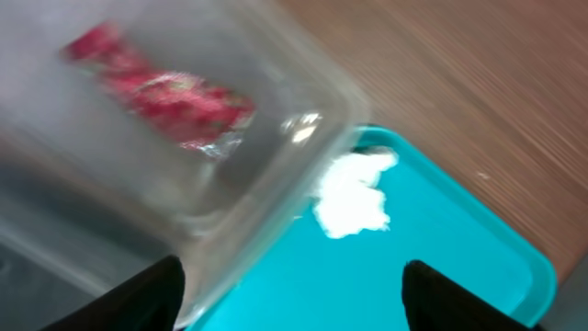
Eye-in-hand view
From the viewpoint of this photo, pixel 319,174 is 10.0 in away.
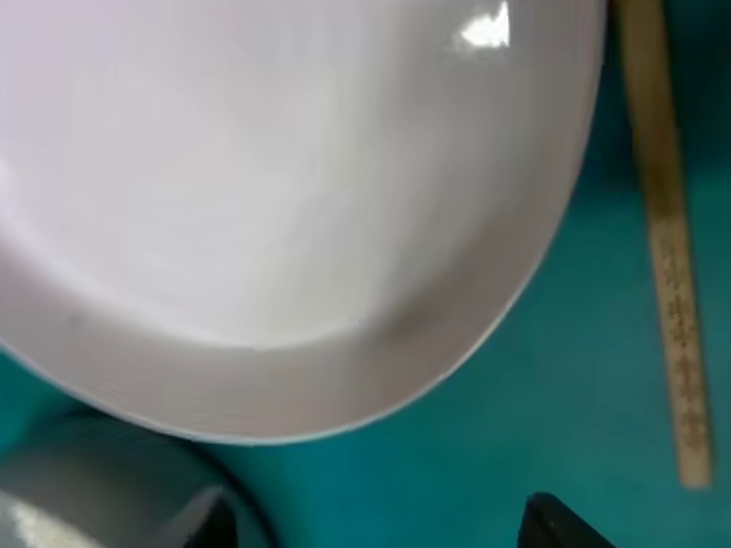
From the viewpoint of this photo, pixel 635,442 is 5.8 in away.
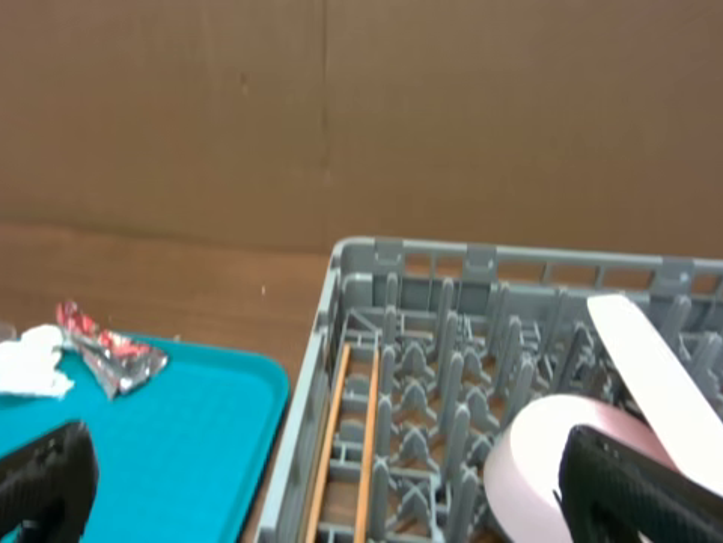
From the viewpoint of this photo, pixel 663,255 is 24.7 in away.
